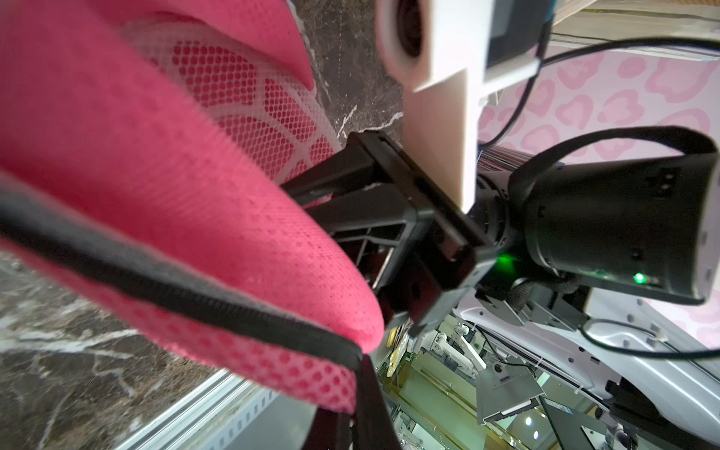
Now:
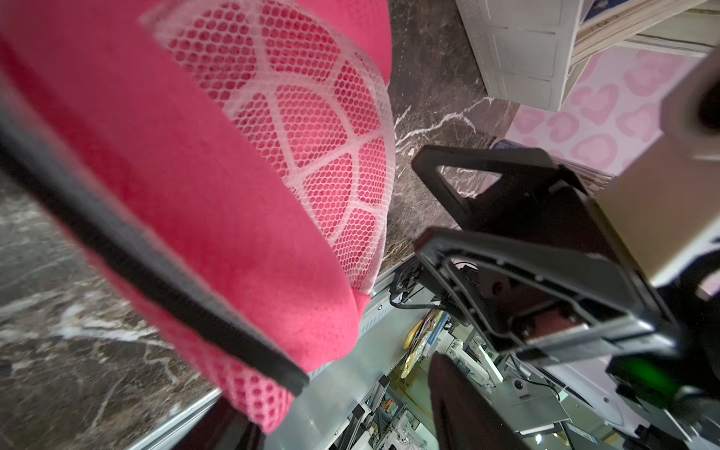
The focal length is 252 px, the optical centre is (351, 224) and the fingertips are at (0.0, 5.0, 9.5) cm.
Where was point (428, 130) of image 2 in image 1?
[378, 128]
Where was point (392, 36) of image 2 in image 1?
[327, 40]
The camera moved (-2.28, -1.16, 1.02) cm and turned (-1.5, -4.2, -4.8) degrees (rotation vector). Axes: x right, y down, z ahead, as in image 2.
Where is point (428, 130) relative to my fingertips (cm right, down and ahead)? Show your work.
Same point in image 1: (378, 128)
Lens distortion: small
Corrected for the turn = (378, 128) rotated by (1.5, 4.2, 4.8) degrees = (406, 123)
Parallax in x = 406 - 428 = -22 px
Pixels from centre = 406 - 351 = 55 px
Depth = (focal length · move right - pixels from centre · move ahead) / parallax = (252 · (-2.28) - 55 · 1.02) / (-22) = (-574.56 - 56.1) / (-22) = -630.66 / (-22) = 28.7 cm
Right of the camera ≈ 8.8 cm
Down from the camera ≈ -10.1 cm
From the fingertips = (right, down, depth) - fingertips = (8.8, -10.1, 28.7) - (0.0, 5.0, 9.5) = (8.8, -15.1, 19.2) cm
Would the fingertips close on that exact spot? no
